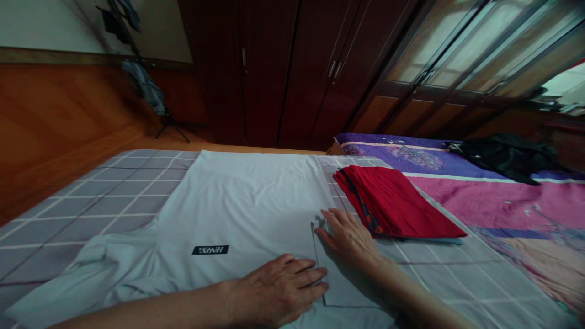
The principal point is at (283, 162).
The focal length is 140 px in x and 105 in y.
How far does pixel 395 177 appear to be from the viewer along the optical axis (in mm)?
452

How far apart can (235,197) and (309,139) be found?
142.7 cm

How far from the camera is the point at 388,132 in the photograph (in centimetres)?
159.6

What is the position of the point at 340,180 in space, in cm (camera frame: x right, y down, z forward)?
(18.5, 7.9, 46.0)

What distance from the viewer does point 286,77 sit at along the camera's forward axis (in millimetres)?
1196

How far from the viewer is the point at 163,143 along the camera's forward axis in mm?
1684

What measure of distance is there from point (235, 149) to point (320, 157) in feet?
4.492

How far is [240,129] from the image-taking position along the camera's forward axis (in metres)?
1.580

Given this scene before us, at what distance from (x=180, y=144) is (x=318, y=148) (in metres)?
1.687

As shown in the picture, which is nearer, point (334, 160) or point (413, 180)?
point (334, 160)

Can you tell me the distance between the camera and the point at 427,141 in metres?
1.245

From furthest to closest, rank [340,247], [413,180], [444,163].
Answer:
[444,163] > [413,180] > [340,247]

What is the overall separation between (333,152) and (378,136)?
426mm

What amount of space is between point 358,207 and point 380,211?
5.1cm

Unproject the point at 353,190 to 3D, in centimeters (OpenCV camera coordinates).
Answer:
(20.5, 10.8, 41.4)

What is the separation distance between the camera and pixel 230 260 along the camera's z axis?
256mm

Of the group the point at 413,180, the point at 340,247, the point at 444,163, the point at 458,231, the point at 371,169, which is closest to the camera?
the point at 340,247

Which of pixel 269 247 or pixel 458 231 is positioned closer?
pixel 269 247

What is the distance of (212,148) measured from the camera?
5.698 feet

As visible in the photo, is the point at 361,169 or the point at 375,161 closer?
the point at 361,169

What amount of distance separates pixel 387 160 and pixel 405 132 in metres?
1.060

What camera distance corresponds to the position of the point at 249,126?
1536mm

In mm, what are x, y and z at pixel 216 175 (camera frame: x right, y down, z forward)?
(-200, 52, 428)
